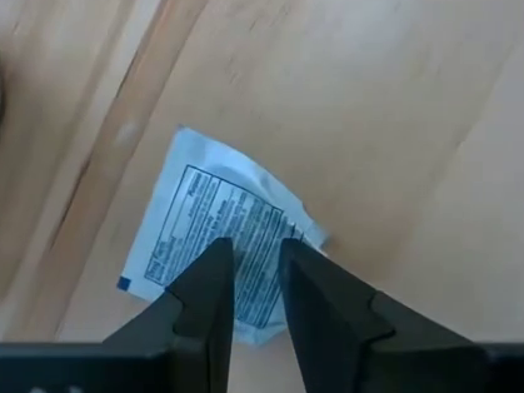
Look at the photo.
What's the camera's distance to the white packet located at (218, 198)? approx. 11.3 centimeters
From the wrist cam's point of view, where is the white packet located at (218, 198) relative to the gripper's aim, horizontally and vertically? 1.2 centimeters left, 1.5 centimeters up
